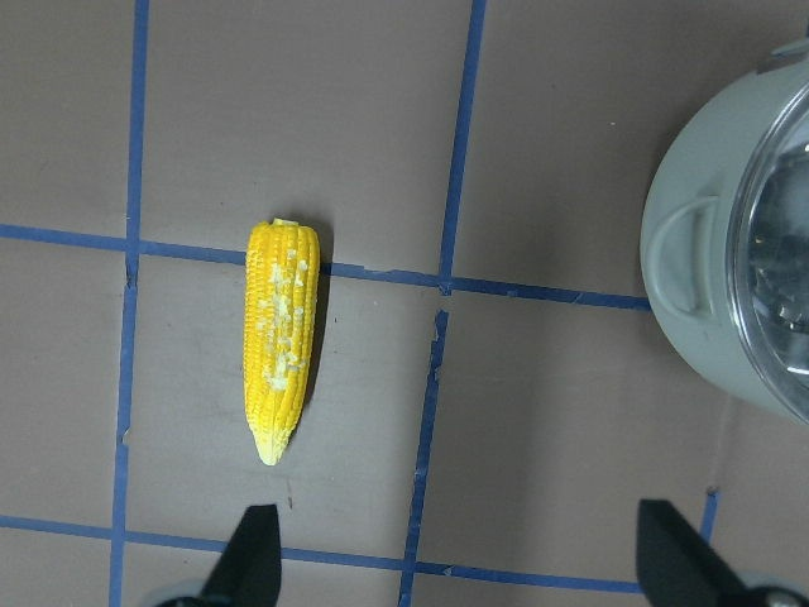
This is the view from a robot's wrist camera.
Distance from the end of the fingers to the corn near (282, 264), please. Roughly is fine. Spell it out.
twenty-seven centimetres
